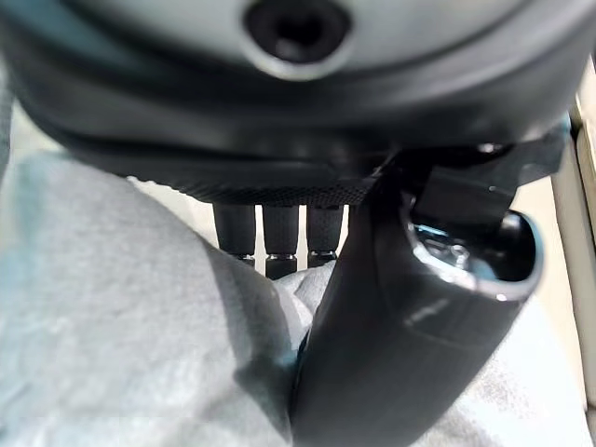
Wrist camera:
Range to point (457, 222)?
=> Maybe 64 millimeters.
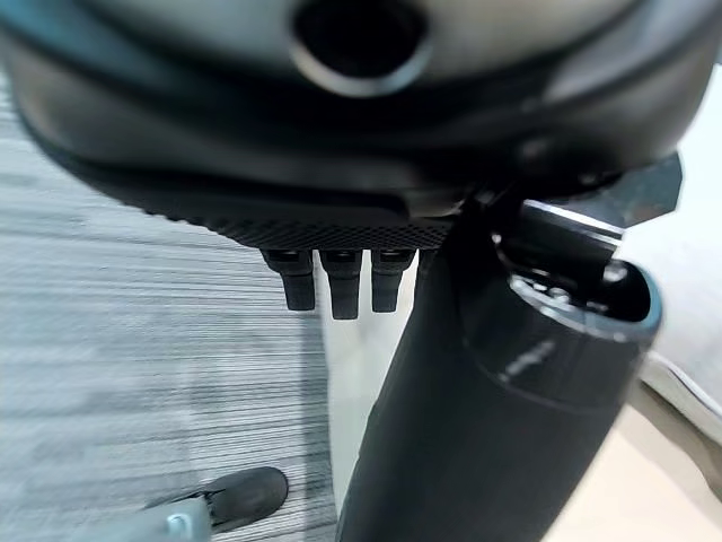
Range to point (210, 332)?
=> Maybe 579 millimeters.
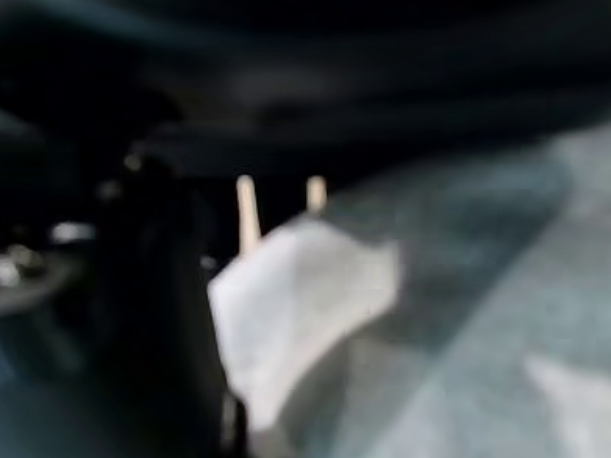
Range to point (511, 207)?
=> Maybe 113 millimeters.
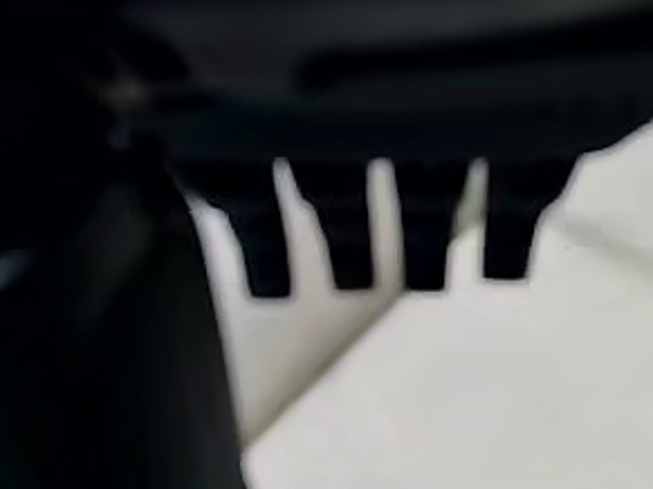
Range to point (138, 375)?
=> Maybe 76 millimeters.
